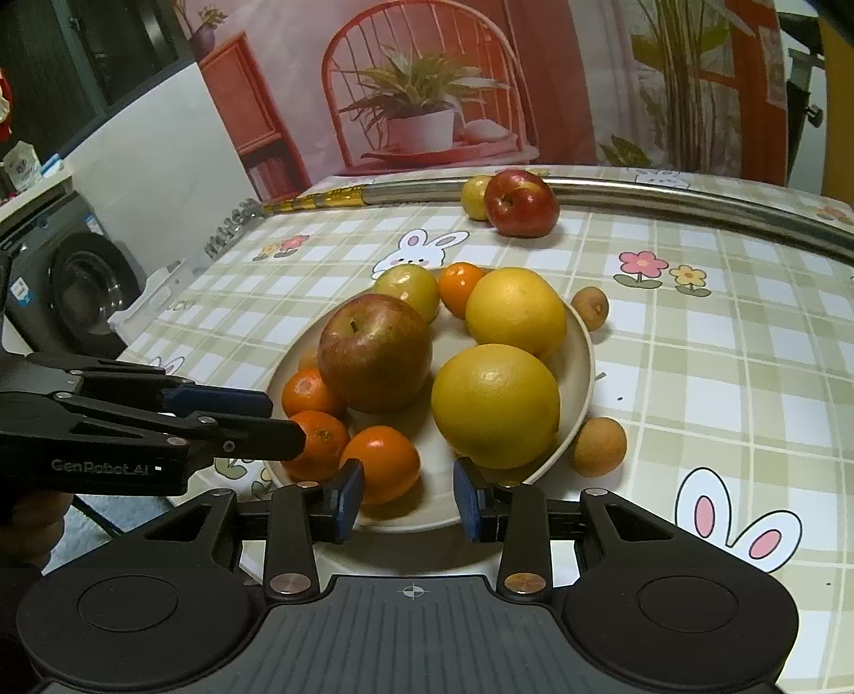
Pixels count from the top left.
Q1. Shooting from very close at one fixed distance, which of the small brown fruit located at x=600, y=444 or the apple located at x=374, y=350 would need fewer photos stitched together to cover all of it?
A1. the small brown fruit

Q2. Splitting the image down the middle and listing items per half, on which half's list, left or right, does the washing machine located at x=72, y=278 not appear?
A2. right

Q3. Going left to right through the image, is the apple the first of the small brown fruit located at x=600, y=444 and the apple you would count?
A3. yes

Q4. If your backpack had only a little room left, which would be harder to squeeze in: the small brown fruit located at x=600, y=444 or the apple?
A4. the apple

Q5. If someone who confuses left with right were asked to point at the object on the left here, which would they point at, the apple or the small brown fruit located at x=600, y=444?
A5. the small brown fruit

